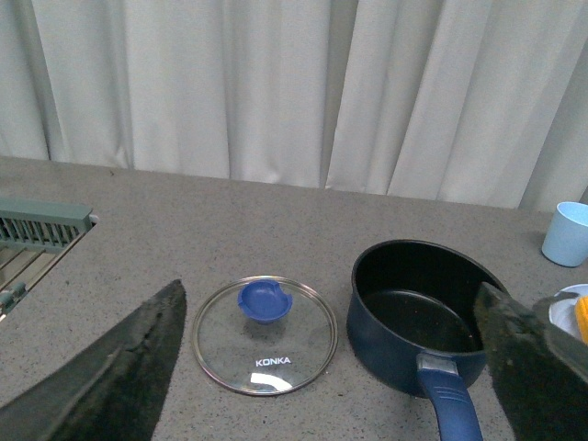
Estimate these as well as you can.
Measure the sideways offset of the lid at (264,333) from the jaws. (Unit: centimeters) 4.4 cm to the left
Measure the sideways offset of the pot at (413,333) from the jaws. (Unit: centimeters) 13.5 cm to the right
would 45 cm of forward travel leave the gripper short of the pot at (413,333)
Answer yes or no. No
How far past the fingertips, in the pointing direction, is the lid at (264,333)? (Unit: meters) 0.227 m
